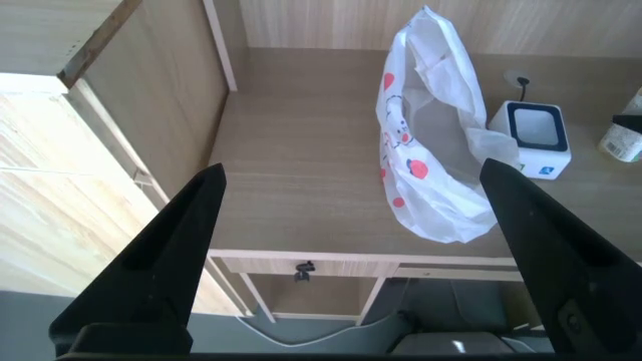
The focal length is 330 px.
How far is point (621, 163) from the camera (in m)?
0.565
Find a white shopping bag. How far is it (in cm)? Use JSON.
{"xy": [431, 110], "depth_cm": 61.1}
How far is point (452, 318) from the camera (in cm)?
109.5
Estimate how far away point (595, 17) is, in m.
0.651
